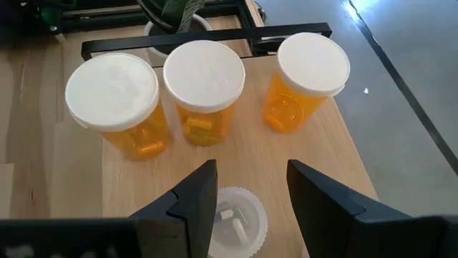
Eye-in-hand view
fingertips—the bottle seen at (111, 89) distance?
8.2 centimeters.

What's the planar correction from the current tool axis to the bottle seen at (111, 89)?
7.2 centimeters left, then 3.3 centimeters up.

